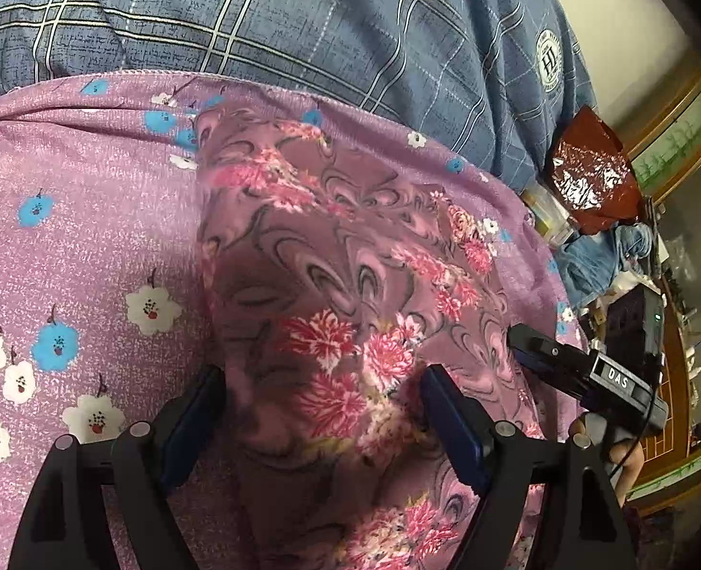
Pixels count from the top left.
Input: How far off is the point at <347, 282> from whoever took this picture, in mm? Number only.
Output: 111
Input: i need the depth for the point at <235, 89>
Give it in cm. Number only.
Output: 16.5
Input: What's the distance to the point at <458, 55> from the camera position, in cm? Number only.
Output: 23.7
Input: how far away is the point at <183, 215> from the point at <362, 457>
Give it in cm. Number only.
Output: 14.0
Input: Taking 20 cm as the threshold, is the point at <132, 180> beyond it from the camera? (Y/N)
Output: N
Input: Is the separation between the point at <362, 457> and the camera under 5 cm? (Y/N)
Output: N
